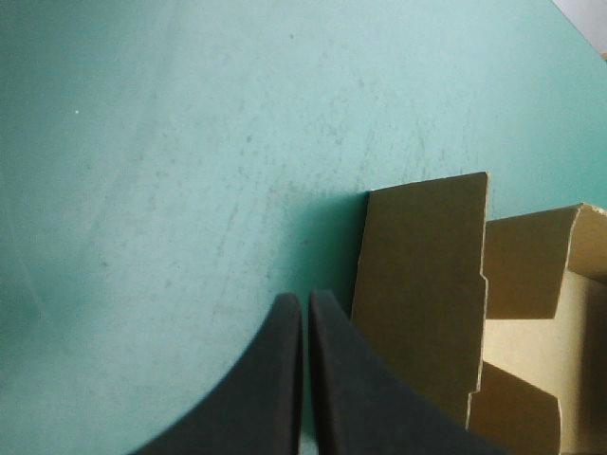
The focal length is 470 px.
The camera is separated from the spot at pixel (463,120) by 42.3cm.
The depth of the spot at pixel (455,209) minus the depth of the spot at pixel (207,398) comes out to 19.9cm.
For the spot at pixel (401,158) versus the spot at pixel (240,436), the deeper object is the spot at pixel (401,158).
